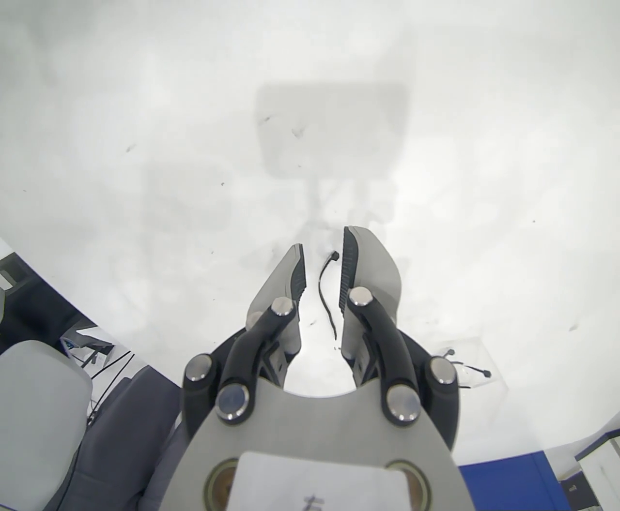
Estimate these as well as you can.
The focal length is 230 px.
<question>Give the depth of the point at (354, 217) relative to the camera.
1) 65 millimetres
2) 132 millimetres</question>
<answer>2) 132 millimetres</answer>
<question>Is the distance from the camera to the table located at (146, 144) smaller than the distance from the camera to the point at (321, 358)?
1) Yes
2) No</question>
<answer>1) Yes</answer>
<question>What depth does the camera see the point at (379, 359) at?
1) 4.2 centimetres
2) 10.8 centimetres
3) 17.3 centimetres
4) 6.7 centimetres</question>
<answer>4) 6.7 centimetres</answer>
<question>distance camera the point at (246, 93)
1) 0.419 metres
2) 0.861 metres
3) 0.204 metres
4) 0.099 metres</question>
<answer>4) 0.099 metres</answer>
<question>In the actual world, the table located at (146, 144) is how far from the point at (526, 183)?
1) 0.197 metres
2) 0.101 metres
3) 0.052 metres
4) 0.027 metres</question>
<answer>1) 0.197 metres</answer>
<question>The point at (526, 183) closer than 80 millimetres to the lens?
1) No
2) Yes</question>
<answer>1) No</answer>
